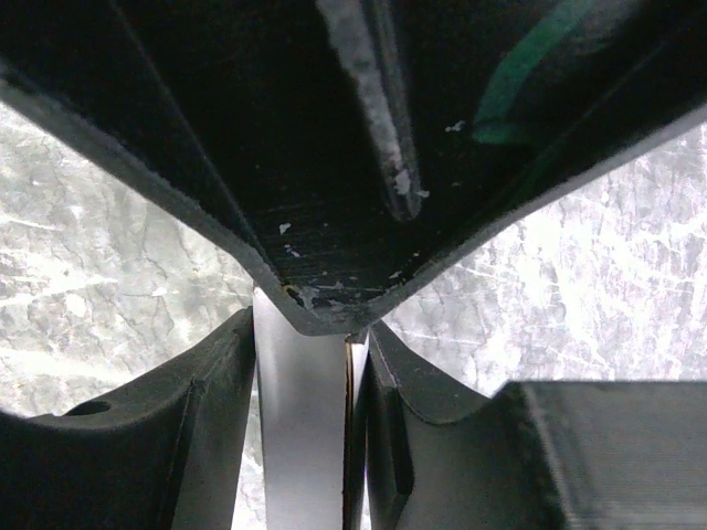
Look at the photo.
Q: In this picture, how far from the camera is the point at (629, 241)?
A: 239 millimeters
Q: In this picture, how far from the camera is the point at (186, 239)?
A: 171 millimeters
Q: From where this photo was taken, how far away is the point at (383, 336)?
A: 119 millimeters
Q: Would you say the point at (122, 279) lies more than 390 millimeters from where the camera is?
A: no
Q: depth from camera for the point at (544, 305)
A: 235 millimeters
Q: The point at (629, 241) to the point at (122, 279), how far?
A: 229 millimeters
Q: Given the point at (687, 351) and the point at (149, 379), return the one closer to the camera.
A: the point at (149, 379)
